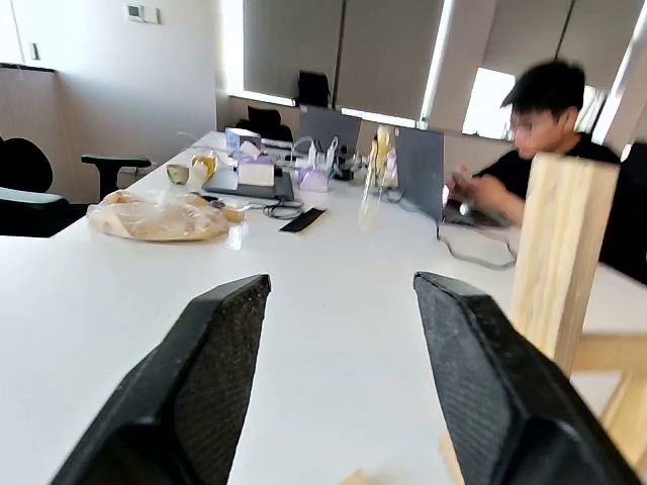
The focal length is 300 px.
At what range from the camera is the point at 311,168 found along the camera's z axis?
0.995 m

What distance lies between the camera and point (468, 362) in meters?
0.064

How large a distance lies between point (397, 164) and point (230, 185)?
57.5cm

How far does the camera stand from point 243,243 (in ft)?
1.807

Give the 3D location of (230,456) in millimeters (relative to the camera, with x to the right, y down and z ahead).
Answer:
(-23, 44, 70)

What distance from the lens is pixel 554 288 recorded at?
167mm

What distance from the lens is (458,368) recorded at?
0.069 m

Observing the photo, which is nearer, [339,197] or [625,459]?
[625,459]

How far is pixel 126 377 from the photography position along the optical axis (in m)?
0.055

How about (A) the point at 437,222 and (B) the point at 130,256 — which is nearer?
(B) the point at 130,256

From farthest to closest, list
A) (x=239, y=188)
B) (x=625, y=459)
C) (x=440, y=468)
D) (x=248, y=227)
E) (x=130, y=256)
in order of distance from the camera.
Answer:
(x=239, y=188), (x=248, y=227), (x=130, y=256), (x=440, y=468), (x=625, y=459)

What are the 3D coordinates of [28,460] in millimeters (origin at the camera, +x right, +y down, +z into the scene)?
(-200, 129, 195)

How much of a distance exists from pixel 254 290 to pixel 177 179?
2.660 ft

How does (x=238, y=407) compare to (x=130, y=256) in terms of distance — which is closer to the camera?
(x=238, y=407)

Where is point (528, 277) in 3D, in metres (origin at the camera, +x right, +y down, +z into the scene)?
(0.114, 0.009, 0.181)

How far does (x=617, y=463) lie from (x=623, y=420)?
27.0 centimetres

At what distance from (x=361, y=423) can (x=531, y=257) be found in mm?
186

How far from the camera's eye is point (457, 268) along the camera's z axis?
0.612 metres

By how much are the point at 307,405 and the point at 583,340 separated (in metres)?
0.208

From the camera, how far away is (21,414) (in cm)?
22.0

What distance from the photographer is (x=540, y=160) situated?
6.50 inches

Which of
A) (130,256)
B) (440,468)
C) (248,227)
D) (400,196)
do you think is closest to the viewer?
(440,468)

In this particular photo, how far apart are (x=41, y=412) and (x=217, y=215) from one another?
40.1 centimetres
